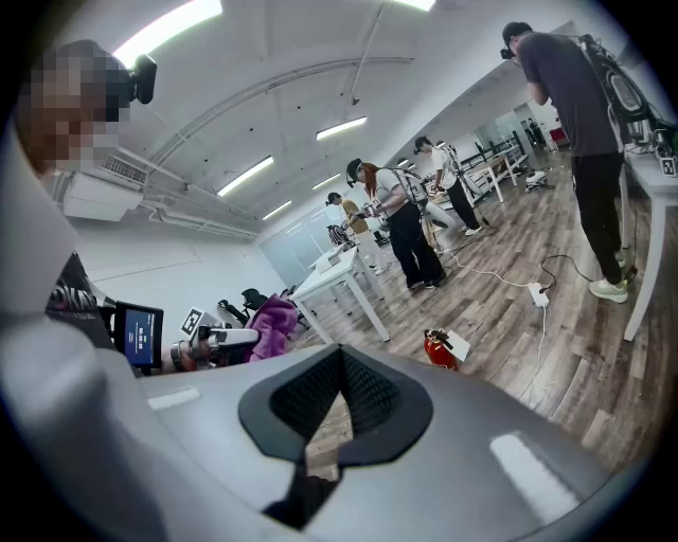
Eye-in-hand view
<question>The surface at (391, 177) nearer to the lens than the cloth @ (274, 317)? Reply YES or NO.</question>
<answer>NO</answer>
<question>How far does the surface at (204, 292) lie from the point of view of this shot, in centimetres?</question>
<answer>approximately 241.6 centimetres</answer>
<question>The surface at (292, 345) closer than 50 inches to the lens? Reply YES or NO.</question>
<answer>NO</answer>
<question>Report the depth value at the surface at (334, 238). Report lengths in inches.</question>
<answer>approximately 124.9 inches</answer>
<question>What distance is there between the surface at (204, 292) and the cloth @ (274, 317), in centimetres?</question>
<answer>approximately 326.3 centimetres</answer>
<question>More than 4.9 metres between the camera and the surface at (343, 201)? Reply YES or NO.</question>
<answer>NO</answer>
